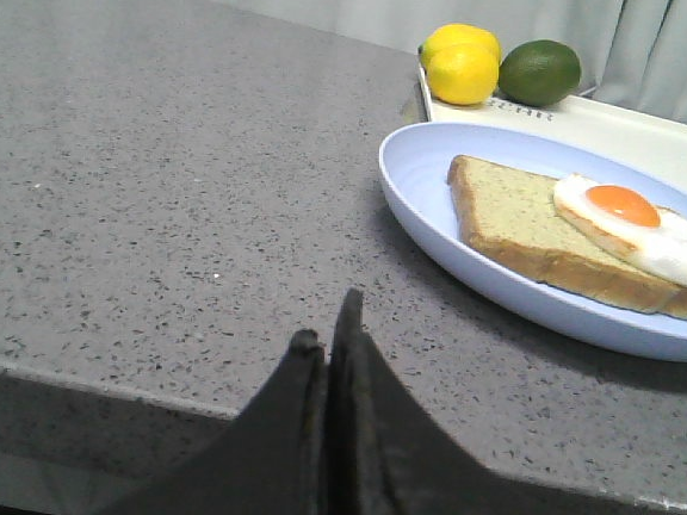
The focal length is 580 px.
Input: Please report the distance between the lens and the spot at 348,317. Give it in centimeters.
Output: 12.7
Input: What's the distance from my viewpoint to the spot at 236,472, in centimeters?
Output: 6.7
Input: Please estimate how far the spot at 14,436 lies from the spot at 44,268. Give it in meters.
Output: 0.063
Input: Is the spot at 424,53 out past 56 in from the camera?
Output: No
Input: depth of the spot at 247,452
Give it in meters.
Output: 0.073
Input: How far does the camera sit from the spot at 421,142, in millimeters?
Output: 374
